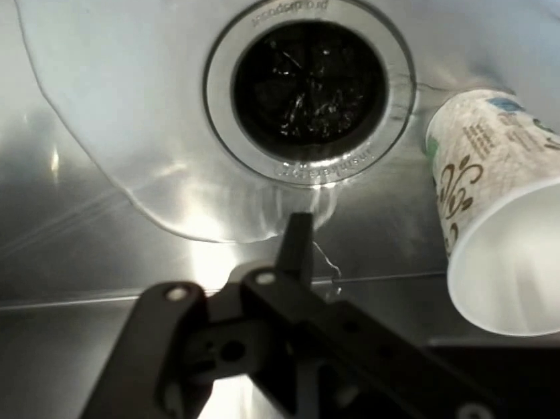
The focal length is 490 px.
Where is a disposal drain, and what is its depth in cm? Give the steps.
Position in the image: (310, 91)
Edges: (218, 42), (399, 133)
Apparent size = sqrt((399 - 218)^2 + (133 - 42)^2) = 203 px
True size ≈ 11.6 cm
Distance from the camera = focal length * true size / apparent size = 490 * 11.6 / 203 = 28.0 cm
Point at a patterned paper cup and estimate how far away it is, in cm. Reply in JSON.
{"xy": [508, 162], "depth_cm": 20.3}
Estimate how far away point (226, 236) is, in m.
0.322
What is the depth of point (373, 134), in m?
0.299
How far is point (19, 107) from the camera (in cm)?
26.0
